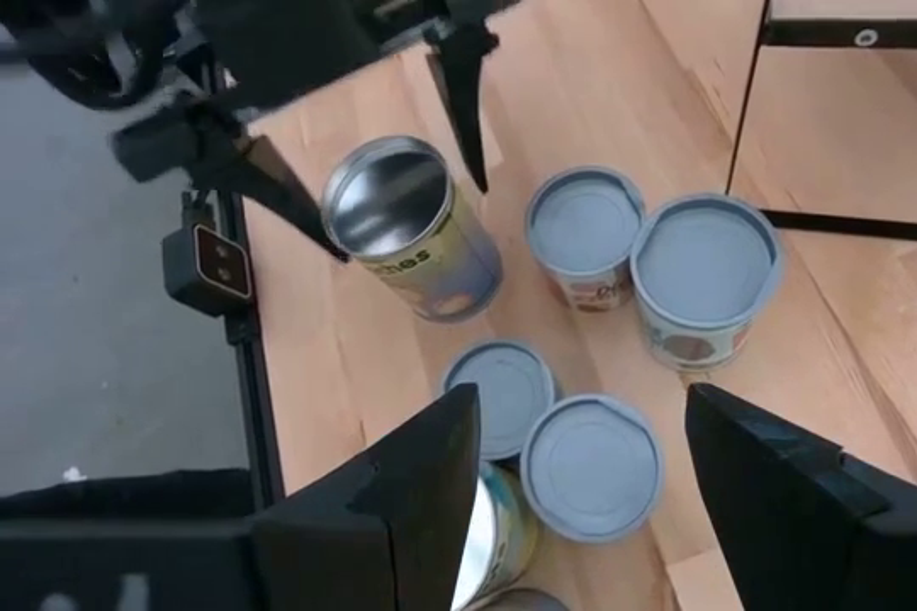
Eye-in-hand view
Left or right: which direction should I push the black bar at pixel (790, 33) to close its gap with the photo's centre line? left
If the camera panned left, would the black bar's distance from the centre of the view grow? yes
